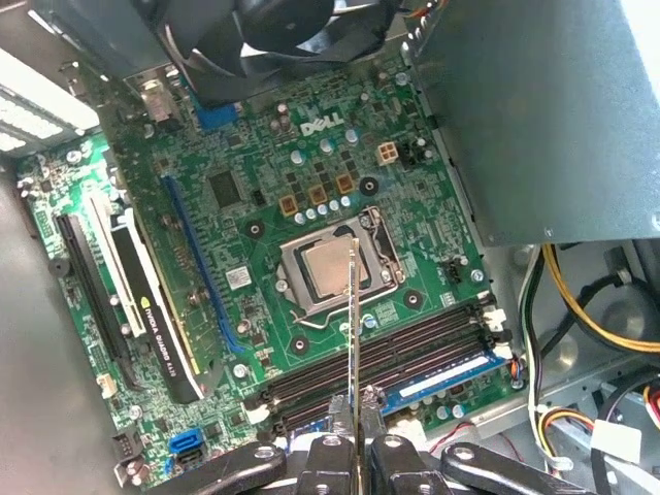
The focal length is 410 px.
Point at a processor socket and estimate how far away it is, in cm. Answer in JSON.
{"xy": [312, 268], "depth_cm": 24.6}
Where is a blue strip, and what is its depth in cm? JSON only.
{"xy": [170, 185], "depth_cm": 23.6}
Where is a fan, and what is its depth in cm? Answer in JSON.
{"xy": [237, 48], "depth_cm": 17.1}
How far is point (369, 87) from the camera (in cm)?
25.6
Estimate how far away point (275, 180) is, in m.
0.251
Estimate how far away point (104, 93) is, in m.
0.189
